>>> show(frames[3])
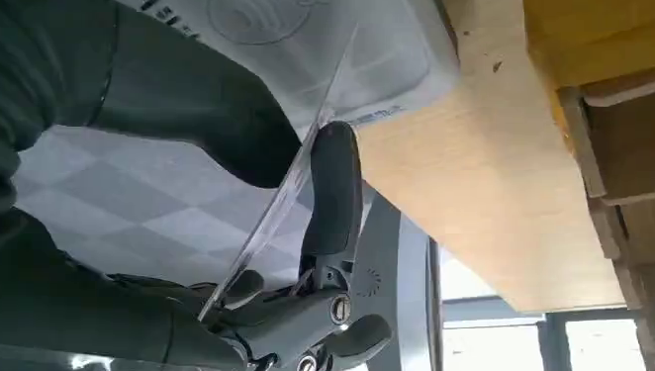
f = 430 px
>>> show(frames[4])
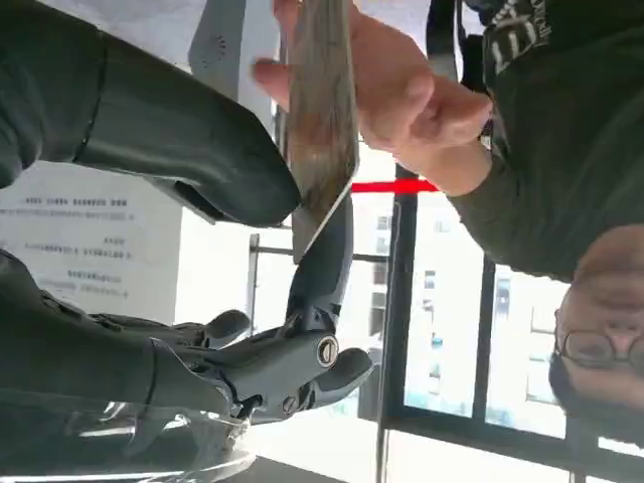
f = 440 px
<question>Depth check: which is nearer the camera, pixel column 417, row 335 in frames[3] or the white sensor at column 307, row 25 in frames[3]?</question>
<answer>The white sensor at column 307, row 25 in frames[3]</answer>
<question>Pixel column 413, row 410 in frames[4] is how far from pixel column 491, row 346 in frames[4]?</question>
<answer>73.4 cm</answer>
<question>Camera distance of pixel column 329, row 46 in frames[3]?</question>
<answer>13.8 cm</answer>
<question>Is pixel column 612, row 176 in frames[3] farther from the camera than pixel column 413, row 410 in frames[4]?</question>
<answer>No</answer>
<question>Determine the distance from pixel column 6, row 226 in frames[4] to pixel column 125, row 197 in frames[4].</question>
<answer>118.6 cm</answer>
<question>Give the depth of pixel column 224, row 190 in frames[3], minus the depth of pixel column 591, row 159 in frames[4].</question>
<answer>123.7 cm</answer>
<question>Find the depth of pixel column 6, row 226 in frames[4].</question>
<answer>330.1 cm</answer>
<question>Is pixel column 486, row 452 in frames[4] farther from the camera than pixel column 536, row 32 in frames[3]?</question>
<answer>Yes</answer>
